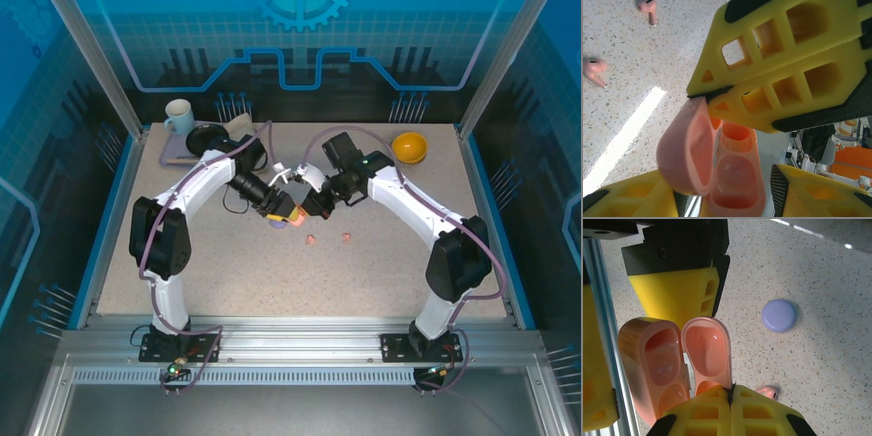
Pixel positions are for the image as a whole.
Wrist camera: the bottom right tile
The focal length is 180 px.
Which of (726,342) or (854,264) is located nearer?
(726,342)

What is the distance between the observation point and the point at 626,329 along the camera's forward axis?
84 millimetres

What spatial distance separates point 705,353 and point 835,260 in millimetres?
271

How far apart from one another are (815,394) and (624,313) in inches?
14.25

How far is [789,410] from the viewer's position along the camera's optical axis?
64 mm

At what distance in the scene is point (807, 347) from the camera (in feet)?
0.818

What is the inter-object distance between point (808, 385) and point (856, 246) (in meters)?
0.216

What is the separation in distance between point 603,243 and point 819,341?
0.498 m

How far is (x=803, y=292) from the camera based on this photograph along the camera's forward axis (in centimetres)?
26.6

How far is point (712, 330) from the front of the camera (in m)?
0.083

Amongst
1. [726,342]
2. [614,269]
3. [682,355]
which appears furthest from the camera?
[614,269]

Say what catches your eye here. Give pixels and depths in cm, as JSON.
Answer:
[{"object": "shut pale purple case", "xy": [778, 315], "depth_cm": 24.9}]

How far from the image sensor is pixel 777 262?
28.6 cm

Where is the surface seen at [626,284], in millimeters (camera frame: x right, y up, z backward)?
(-209, 92, -362)

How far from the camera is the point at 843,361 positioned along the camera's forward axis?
234 millimetres

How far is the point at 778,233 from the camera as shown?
0.971 feet

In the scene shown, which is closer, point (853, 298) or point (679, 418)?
point (679, 418)

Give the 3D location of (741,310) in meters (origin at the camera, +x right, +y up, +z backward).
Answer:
(0.022, 0.029, -0.286)
